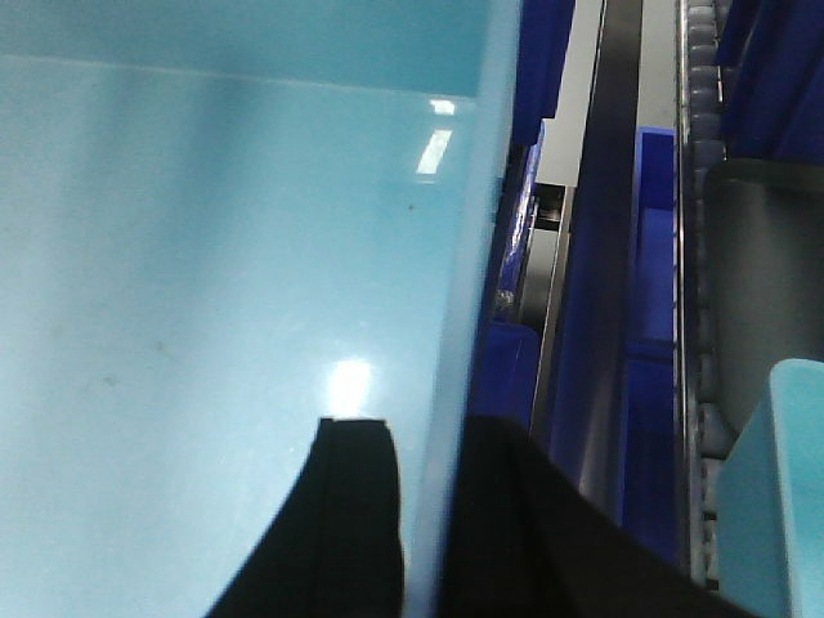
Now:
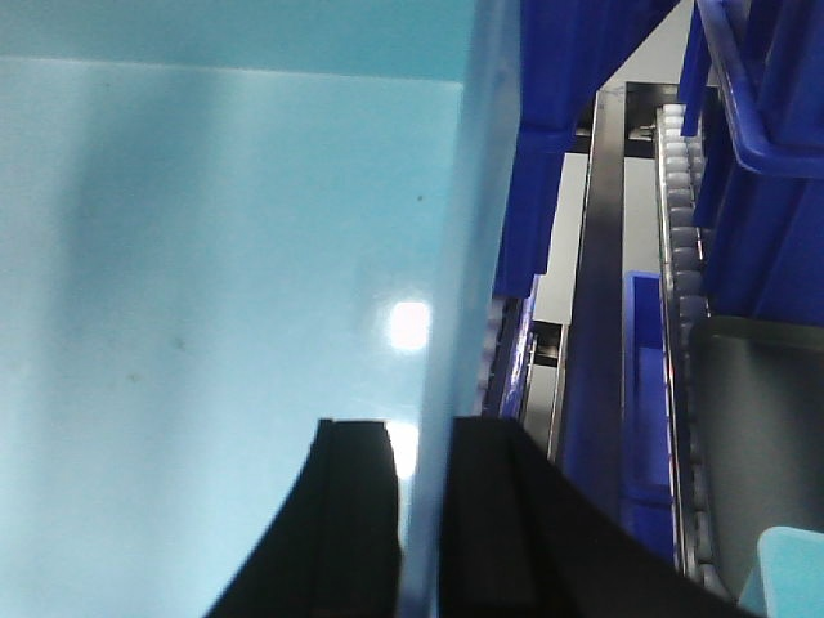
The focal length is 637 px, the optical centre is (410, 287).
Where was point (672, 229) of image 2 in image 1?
[692, 70]
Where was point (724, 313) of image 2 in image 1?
[742, 156]
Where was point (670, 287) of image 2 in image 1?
[685, 132]
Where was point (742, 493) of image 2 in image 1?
[749, 335]
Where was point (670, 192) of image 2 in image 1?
[691, 28]
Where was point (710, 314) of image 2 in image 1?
[726, 158]
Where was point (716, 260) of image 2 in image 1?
[737, 101]
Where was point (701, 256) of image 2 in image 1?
[720, 99]
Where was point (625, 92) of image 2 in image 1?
out of view
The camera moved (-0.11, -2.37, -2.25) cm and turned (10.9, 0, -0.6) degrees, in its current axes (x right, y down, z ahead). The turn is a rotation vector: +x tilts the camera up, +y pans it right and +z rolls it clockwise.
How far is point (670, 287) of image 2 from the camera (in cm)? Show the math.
Same point in image 1: (685, 132)
Lens distortion: small
Without the rotation = (685, 132) rotated by (-10.9, 0, 0.6) degrees = (679, 259)
Disparity in y = 259 - 287 = -28 px
Pixels from centre = 259 - 287 = -28 px
Depth = (focal length * move down - pixels from centre * move ahead) / disparity = (637 * (-2.37) - (-28) * (-2.25)) / (-28) = (-1509.69 - 63) / (-28) = -1572.69 / (-28) = 56.2 cm
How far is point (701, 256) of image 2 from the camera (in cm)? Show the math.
Same point in image 1: (720, 99)
Lens distortion: small
Without the rotation = (720, 99) rotated by (-10.9, 0, 0.6) degrees = (710, 228)
Disparity in y = 228 - 256 = -28 px
Pixels from centre = 228 - 287 = -59 px
Depth = (focal length * move down - pixels from centre * move ahead) / disparity = (637 * (-2.37) - (-59) * (-2.25)) / (-28) = (-1509.69 - 132.75) / (-28) = -1642.44 / (-28) = 58.7 cm
